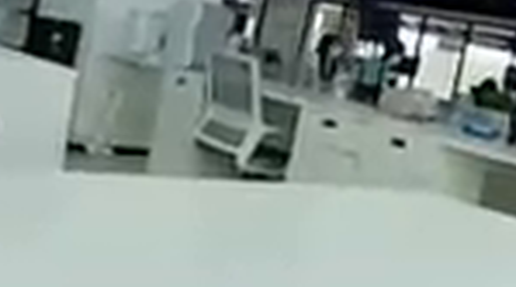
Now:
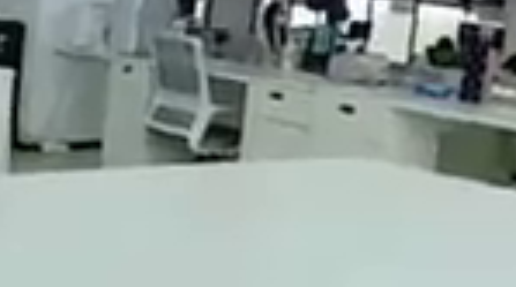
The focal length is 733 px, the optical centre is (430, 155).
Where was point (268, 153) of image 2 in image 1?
[317, 177]
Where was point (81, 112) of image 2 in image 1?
[130, 118]
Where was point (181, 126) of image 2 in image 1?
[230, 142]
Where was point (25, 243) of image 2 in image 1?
[139, 241]
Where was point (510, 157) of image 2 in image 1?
out of view
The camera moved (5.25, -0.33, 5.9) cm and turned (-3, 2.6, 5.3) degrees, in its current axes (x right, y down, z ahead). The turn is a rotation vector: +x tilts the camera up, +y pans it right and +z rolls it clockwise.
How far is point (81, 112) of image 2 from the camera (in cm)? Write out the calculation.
Match in image 1: (130, 118)
Lens distortion: too large to triangulate
Depth: about 456.5 cm
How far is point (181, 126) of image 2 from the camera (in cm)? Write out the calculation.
Match in image 1: (230, 142)
Lens distortion: too large to triangulate
Depth: about 353.5 cm
